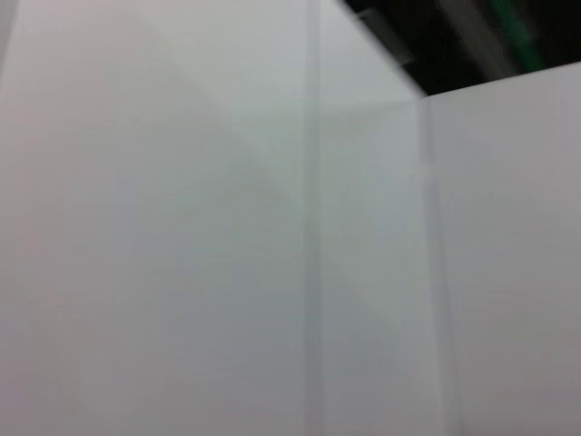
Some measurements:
Input: The spot at pixel x=405, y=62 and the spot at pixel x=157, y=329: which is further from the camera?
Output: The more distant is the spot at pixel x=405, y=62.
Input: Quick sanity check: the spot at pixel x=481, y=393 more than 13 inches out from the camera? Write 1 for yes and 0 for no.
Output: 1
Input: From where the camera is, is the spot at pixel x=216, y=75 the more distant one compared to the spot at pixel x=326, y=84? Write 1 for yes and 0 for no.
Output: 0
Input: I want to know how far the spot at pixel x=270, y=59 is from the camera. Measure in inches.
Output: 28 inches or so.
